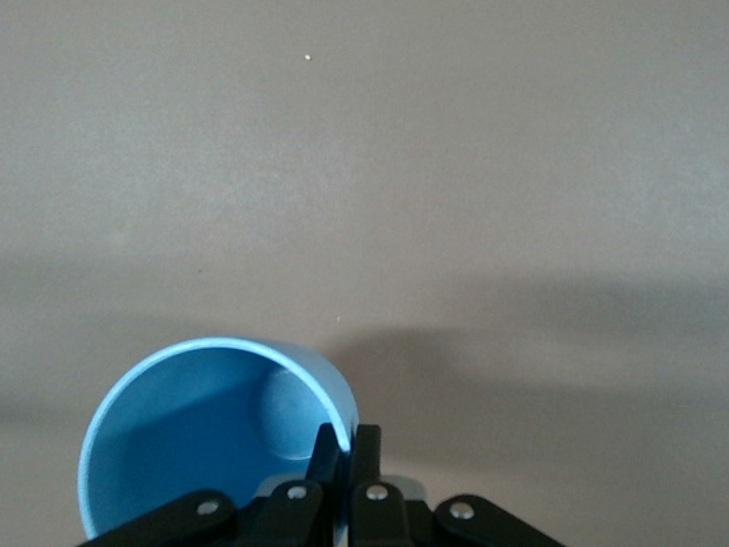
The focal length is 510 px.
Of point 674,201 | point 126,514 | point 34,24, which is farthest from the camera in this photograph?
point 34,24

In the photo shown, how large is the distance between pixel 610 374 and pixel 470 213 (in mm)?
119

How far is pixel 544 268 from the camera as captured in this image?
0.278m

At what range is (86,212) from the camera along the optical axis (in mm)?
298

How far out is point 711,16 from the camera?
0.864 feet

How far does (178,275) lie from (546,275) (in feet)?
0.678

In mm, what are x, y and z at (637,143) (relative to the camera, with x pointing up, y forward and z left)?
(70, 270, -147)

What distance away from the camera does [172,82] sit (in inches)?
11.37

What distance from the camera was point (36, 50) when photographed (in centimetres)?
29.4

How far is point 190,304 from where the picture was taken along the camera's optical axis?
29.6 cm

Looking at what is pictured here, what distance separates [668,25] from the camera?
265mm

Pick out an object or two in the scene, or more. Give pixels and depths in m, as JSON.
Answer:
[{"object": "cup", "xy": [200, 422], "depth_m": 0.197}]

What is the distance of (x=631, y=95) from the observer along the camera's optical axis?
269 mm

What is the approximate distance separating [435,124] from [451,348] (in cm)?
12.3

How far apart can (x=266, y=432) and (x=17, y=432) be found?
0.182 metres

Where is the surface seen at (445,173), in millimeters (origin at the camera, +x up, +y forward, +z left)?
(54, 280, -45)

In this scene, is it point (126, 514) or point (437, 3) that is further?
point (437, 3)

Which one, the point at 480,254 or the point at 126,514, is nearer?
the point at 126,514
